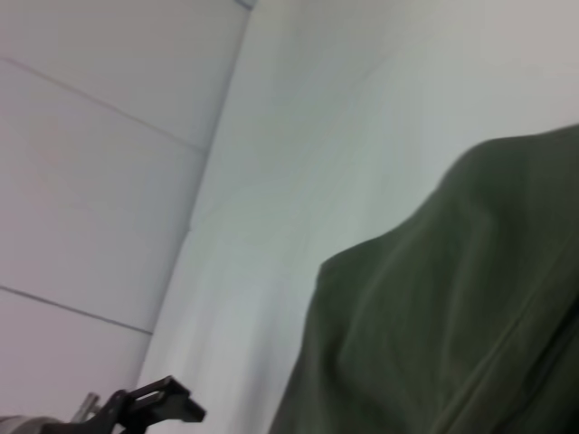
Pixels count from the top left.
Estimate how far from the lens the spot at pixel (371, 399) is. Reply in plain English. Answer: The spot at pixel (371, 399) sits about 31.5 cm away.
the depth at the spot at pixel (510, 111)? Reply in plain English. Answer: It's about 36.0 cm away.
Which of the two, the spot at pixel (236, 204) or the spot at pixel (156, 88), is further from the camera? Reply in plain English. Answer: That would be the spot at pixel (156, 88).
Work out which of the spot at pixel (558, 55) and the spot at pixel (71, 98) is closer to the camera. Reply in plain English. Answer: Going with the spot at pixel (558, 55).
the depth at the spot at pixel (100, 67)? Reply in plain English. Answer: Maybe 108.2 cm.
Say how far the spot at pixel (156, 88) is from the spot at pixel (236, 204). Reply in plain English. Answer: approx 43.9 cm
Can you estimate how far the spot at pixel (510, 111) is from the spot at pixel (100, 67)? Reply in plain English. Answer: roughly 91.8 cm
